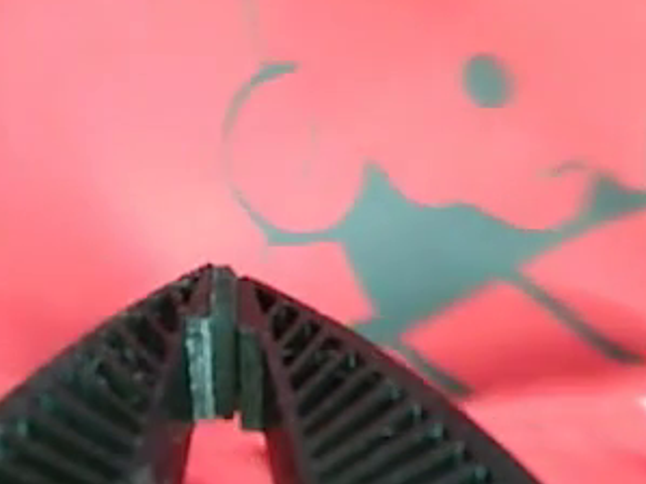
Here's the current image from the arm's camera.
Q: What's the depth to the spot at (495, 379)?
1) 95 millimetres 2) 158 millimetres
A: 2
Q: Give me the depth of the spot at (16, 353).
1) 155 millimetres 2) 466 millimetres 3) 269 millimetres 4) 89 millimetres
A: 1
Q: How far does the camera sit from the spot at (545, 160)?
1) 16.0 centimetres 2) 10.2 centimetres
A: 1
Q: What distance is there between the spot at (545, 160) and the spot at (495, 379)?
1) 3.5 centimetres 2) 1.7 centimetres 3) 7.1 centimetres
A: 1
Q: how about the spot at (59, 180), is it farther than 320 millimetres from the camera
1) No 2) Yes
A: 1
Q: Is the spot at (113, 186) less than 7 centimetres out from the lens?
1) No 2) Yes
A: 1
